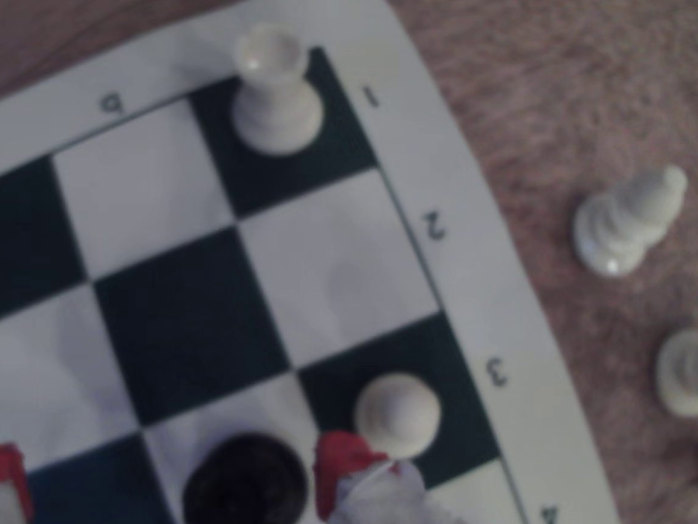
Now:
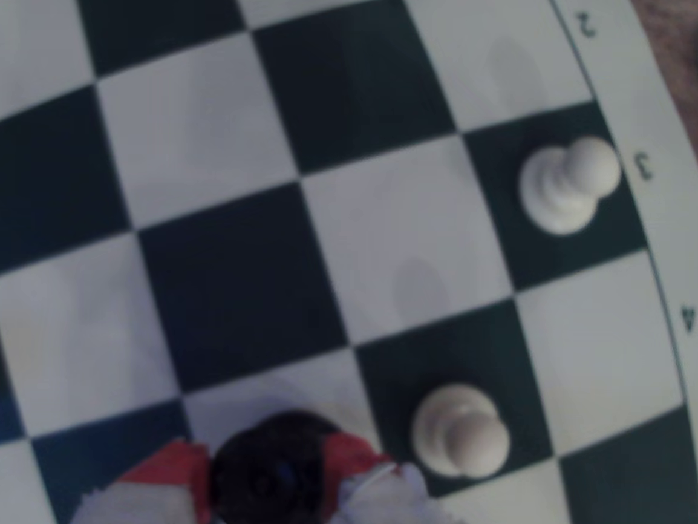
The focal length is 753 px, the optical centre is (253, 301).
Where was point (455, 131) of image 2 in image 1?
[291, 369]
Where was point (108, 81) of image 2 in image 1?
out of view
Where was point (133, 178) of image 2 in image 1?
out of view
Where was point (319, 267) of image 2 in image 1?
[166, 511]
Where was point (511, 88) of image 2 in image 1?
[349, 315]
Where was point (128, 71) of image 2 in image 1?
out of view
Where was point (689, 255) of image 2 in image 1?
[552, 454]
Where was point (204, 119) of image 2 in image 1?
[55, 375]
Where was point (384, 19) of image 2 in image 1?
[218, 257]
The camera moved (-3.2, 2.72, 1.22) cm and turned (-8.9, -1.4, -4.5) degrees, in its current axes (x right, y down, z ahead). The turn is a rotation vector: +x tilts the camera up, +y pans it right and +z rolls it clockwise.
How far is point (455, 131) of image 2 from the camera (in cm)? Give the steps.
In image 1: (291, 369)
Lens distortion: too large to triangulate
Depth: about 15.6 cm
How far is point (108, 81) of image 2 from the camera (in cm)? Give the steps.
In image 1: out of view, so can't triangulate
Depth: about 16.3 cm
